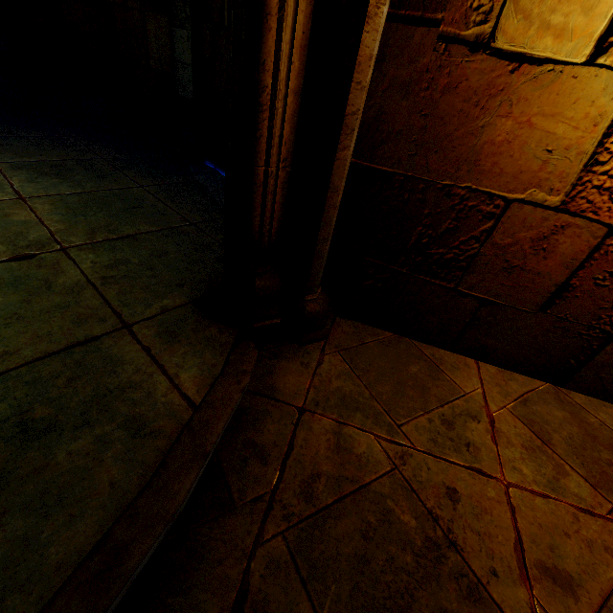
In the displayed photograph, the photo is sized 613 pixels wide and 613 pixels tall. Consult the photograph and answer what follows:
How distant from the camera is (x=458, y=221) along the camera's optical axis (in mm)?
1854

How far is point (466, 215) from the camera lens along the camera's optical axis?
1823 millimetres

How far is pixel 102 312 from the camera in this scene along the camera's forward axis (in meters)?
1.98

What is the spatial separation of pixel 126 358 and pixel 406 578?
1.71 meters

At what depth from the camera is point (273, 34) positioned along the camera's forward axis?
1293mm

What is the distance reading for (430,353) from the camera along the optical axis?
7.64ft

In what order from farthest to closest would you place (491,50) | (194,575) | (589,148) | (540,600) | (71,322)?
1. (71,322)
2. (589,148)
3. (491,50)
4. (540,600)
5. (194,575)

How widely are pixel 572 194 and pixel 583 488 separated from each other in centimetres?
160

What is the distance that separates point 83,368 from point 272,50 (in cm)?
181

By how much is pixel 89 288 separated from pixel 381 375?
210 cm

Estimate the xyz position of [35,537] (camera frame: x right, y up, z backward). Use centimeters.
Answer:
(-96, -82, -108)

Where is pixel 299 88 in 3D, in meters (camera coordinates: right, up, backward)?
(-0.03, 1.04, -1.47)

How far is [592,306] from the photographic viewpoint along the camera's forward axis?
6.28 feet

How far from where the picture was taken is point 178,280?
7.82ft

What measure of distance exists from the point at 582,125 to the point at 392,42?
1.00 m

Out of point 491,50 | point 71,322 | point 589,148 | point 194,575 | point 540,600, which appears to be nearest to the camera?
point 194,575

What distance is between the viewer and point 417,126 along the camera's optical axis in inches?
64.9

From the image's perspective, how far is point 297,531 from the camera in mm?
1292

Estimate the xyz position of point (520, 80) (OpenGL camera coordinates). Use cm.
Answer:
(101, 106, -144)

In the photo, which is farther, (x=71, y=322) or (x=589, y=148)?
(x=71, y=322)

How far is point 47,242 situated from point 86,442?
1.92 metres

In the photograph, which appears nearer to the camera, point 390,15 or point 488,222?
point 390,15

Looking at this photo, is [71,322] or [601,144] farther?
[71,322]
